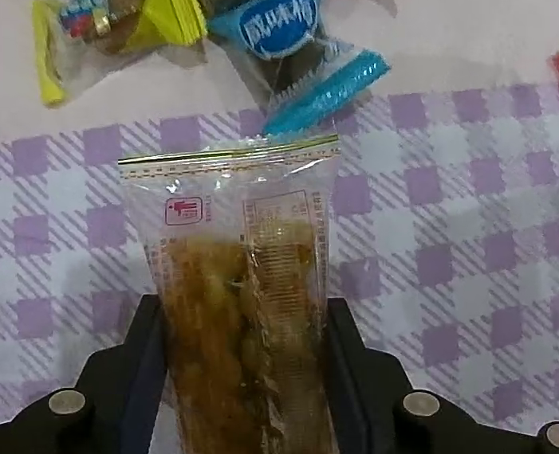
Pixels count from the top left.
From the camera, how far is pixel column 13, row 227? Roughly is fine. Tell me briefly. From where the picture was taken, pixel column 13, row 227 is about 14 centimeters away.
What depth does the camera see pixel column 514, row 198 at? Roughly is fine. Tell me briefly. Pixel column 514, row 198 lies at roughly 16 centimeters from the camera.
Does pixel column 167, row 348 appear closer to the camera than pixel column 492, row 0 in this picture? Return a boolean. true
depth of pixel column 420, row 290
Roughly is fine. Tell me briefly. Along the camera's viewing axis, pixel column 420, row 290 is 15 centimeters out.
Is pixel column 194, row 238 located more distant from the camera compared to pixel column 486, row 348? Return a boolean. false
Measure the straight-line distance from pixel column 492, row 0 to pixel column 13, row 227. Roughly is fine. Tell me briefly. The estimated distance from pixel column 13, row 227 to pixel column 492, row 0 is 20 centimeters.
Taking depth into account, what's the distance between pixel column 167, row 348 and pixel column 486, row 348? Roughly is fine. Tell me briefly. Straight-line distance, pixel column 167, row 348 to pixel column 486, row 348: 10 centimeters.
